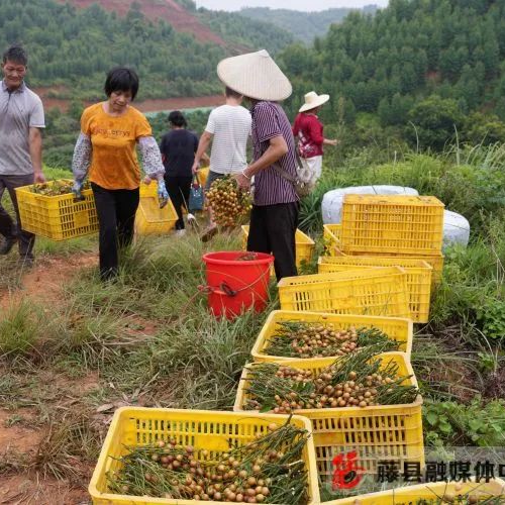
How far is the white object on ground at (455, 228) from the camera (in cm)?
524.6
